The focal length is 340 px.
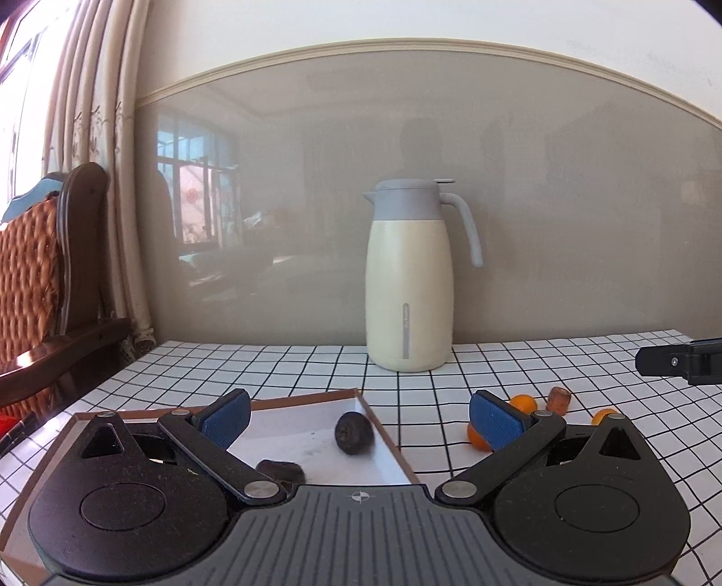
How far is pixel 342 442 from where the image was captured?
30.2 cm

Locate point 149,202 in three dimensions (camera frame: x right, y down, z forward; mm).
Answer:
(-455, -235, 597)

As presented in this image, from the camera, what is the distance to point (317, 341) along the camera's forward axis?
2.070 ft

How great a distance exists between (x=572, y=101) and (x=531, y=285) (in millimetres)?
387

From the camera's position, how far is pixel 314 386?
0.45 metres

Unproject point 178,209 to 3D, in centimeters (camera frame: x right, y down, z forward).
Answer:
(-37.4, -20.9, 59.6)

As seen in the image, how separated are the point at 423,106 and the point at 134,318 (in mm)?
715

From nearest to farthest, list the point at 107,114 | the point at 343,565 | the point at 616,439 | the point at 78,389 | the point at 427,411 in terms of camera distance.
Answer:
the point at 343,565
the point at 616,439
the point at 427,411
the point at 78,389
the point at 107,114

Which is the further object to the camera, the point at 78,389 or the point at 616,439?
the point at 78,389

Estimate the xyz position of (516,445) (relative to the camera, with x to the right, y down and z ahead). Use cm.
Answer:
(4.0, 3.4, 7.5)

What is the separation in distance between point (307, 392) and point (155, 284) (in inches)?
18.13

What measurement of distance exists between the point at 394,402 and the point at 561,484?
14.09 inches

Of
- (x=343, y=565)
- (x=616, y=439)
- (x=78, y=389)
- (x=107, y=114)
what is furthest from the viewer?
(x=107, y=114)

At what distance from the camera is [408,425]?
35.9 centimetres

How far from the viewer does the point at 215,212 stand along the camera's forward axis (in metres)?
0.59

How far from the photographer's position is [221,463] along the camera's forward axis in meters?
0.07

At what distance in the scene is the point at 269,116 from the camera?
0.54 metres

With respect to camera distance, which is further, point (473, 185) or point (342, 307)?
point (342, 307)

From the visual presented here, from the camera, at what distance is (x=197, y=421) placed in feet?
0.31

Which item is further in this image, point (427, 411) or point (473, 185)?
point (473, 185)

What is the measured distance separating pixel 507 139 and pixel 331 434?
55.1 centimetres

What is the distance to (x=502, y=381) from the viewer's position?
1.429 ft

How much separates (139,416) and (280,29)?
0.72 meters
